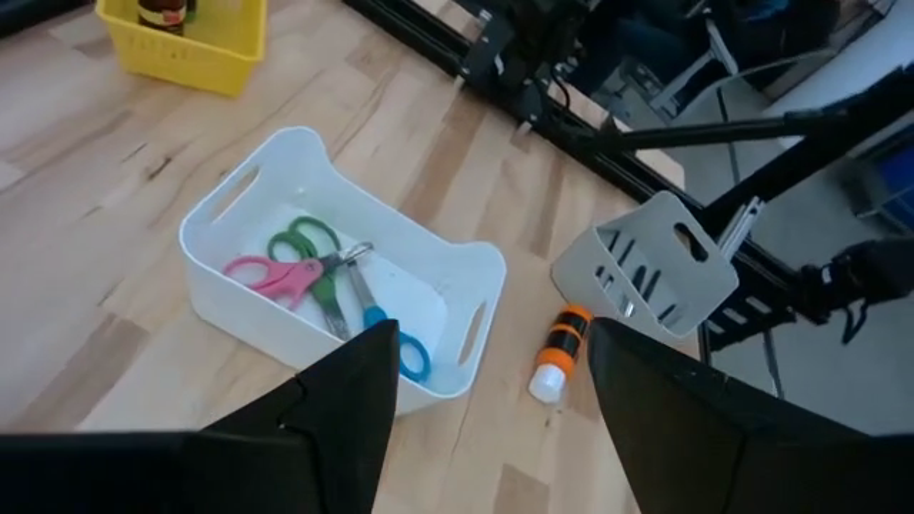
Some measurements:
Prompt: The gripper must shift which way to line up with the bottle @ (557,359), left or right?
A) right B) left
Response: A) right

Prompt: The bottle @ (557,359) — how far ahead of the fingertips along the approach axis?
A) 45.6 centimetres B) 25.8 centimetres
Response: B) 25.8 centimetres

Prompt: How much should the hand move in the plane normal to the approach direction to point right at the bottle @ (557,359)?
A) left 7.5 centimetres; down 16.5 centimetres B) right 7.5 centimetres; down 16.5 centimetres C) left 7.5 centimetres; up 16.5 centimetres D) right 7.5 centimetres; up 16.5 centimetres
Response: B) right 7.5 centimetres; down 16.5 centimetres

